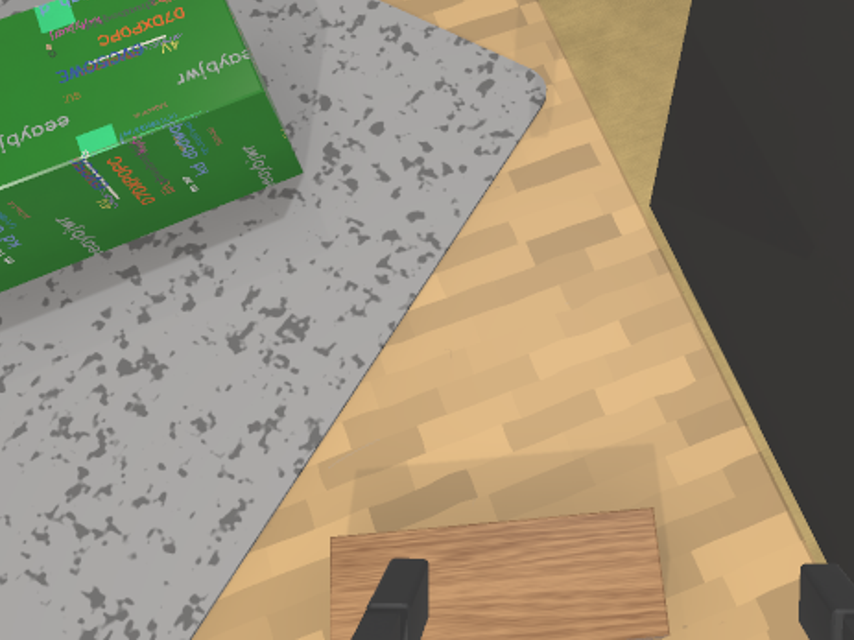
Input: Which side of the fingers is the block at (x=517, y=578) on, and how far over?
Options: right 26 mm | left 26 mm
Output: left 26 mm
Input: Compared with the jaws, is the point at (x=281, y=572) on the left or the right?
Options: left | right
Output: left
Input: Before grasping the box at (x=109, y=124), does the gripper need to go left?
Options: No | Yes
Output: Yes
